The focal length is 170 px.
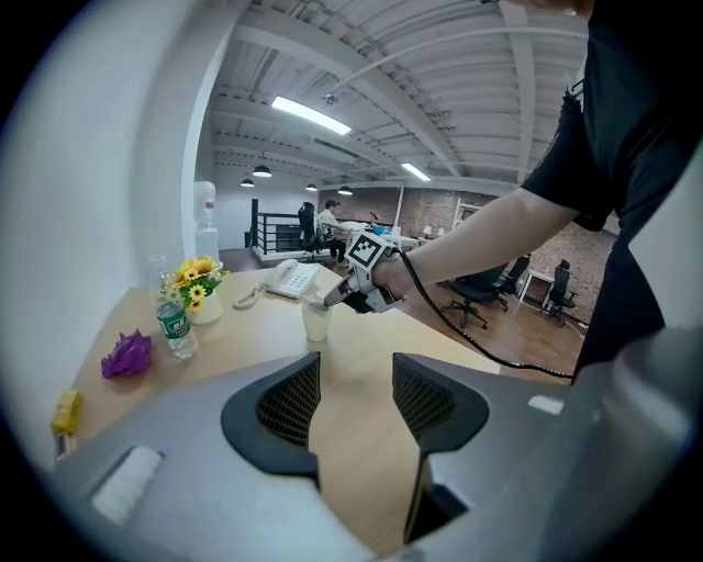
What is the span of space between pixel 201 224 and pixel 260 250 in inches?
88.88

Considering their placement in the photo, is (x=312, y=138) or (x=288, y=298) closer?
(x=288, y=298)

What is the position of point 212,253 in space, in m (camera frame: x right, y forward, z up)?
(-1.397, 1.354, 0.246)

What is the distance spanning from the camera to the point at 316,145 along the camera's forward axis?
3444mm

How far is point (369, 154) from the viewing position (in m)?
3.65

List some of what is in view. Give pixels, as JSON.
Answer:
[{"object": "clear cup", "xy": [316, 322]}]

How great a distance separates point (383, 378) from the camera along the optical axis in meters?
0.33

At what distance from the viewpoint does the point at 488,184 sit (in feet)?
10.89

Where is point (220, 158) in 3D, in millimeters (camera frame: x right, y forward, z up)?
(-4005, 3547, 3606)

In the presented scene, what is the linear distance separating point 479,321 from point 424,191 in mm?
4032

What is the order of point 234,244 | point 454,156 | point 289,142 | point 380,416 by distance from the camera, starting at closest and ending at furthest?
point 380,416 → point 454,156 → point 289,142 → point 234,244

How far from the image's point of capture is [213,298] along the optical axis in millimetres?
392

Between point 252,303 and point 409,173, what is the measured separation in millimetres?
5581

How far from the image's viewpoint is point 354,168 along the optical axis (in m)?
4.83

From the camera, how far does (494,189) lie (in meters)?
3.23

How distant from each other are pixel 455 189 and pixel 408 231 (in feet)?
6.06

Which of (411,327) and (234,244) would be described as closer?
(411,327)

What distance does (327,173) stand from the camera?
17.483 ft
